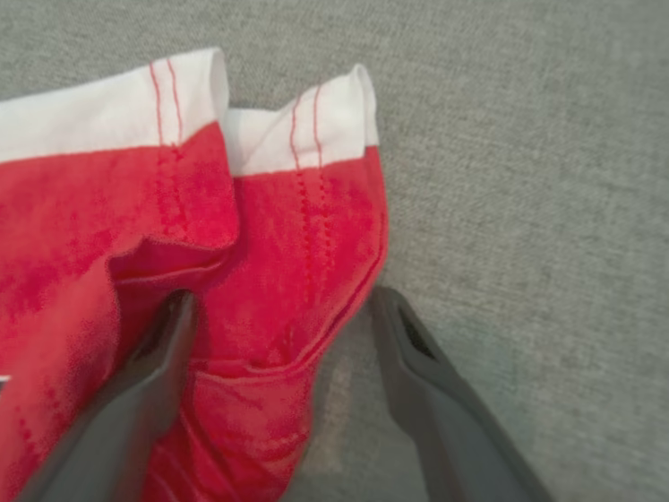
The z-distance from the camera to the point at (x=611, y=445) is 0.093 meters.
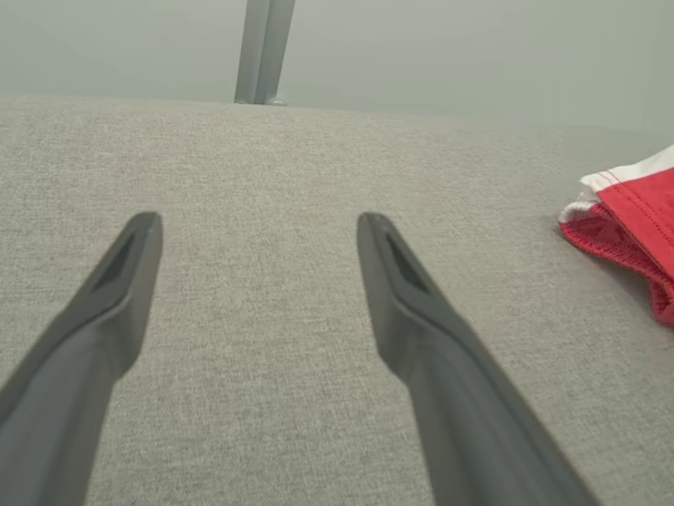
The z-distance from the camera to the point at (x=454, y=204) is 0.339 meters.
